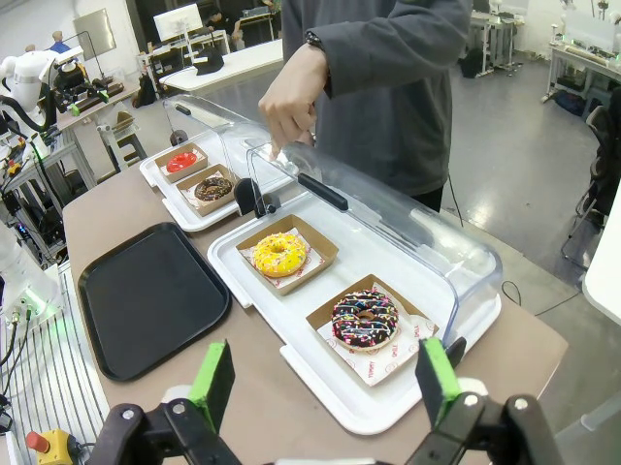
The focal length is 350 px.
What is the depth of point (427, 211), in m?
0.42
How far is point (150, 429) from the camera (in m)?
0.10
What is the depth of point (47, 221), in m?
2.12
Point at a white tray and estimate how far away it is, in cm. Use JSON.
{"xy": [367, 411], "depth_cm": 39.9}
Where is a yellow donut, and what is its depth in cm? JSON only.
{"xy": [281, 252], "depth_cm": 60.7}
